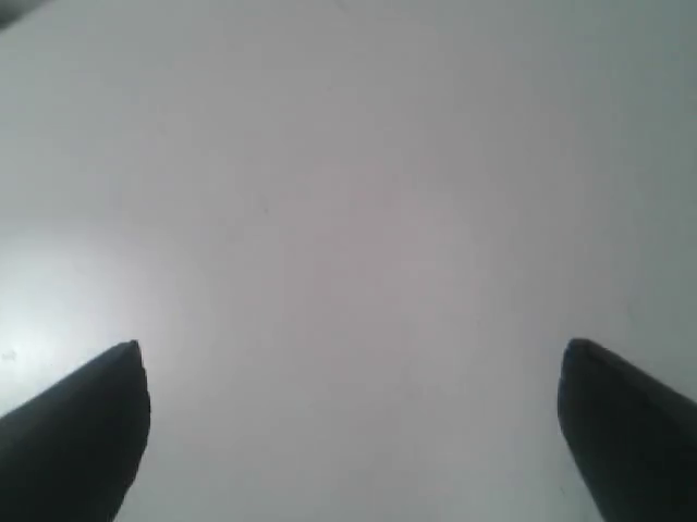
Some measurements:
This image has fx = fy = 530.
| the point at (429, 479) camera distance (millimetres) | 343 |
| camera range to the point at (450, 216) (millimetres) | 352 |
| measured depth of the point at (276, 446) (millimetres) | 398 |
| closer one (the point at (243, 504), the point at (408, 477)) | point at (408, 477) |
| d(the point at (500, 468), the point at (243, 504)) (millimetres) | 197 |
| real distance the point at (450, 216) to the point at (202, 504) (millimetres) | 294 |
| sensor-to-point at (500, 468) distance (millimetres) | 324 |
| distance between the point at (276, 446) and the point at (429, 479) (millimetres) | 118 |
